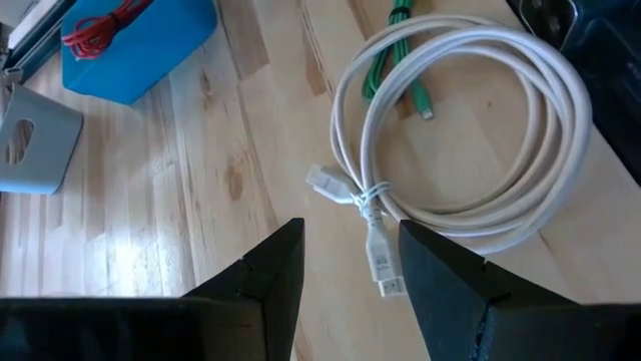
Prompt: In this picture, how far from the camera is the spot at pixel x=265, y=264? (Unit: cm) Just the number.
Response: 7.3

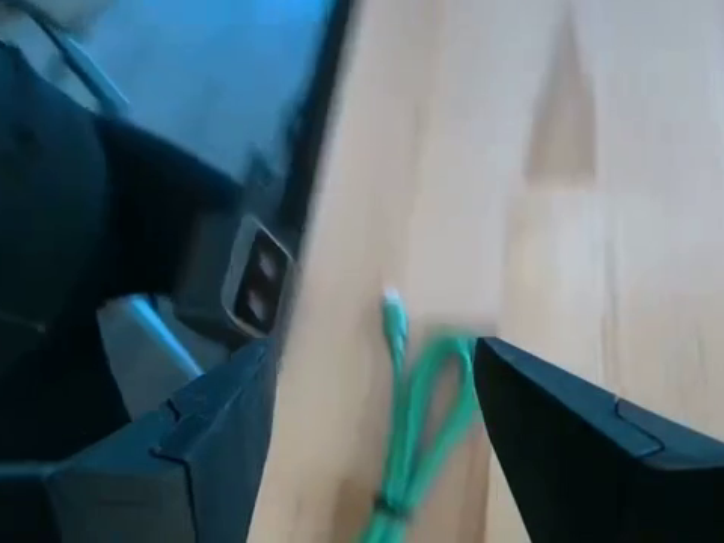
Prompt: In this picture, how far from the camera is the spot at pixel x=427, y=376? (Unit: cm) Just the number.
Response: 20.8

